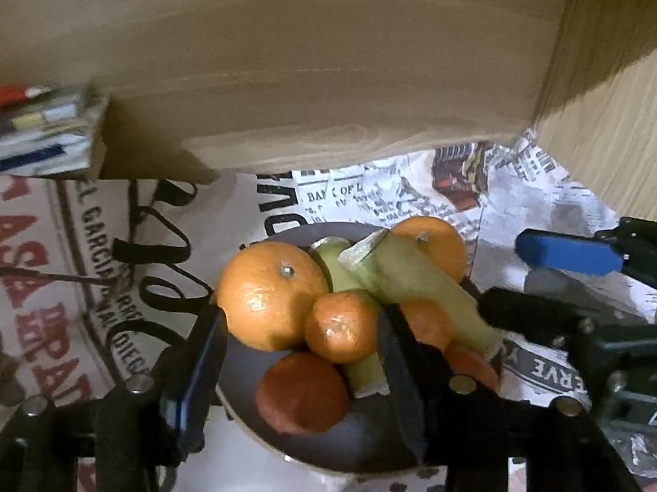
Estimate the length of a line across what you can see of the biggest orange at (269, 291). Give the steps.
Real size ≈ 6.4 cm
Edges: (242, 344), (294, 246)
Size in the image = √((294 − 242)² + (344 − 246)²) = 111 px
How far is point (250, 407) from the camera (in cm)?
18.1
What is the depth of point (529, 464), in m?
0.058
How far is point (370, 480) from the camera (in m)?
0.165
